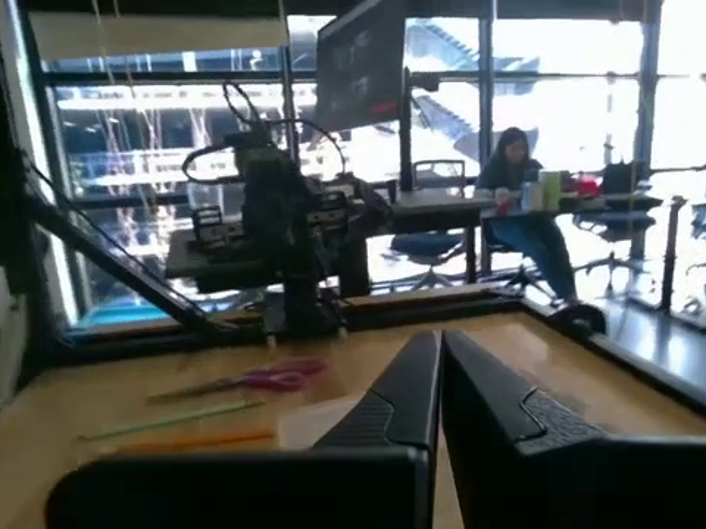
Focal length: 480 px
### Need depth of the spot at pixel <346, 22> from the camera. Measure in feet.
4.4 feet or so.

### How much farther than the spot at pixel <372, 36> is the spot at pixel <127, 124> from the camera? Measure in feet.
Around 7.1 feet, I think.

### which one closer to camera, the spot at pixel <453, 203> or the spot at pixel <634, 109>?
Looks like the spot at pixel <453, 203>.

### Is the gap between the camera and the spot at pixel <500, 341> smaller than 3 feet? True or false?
true

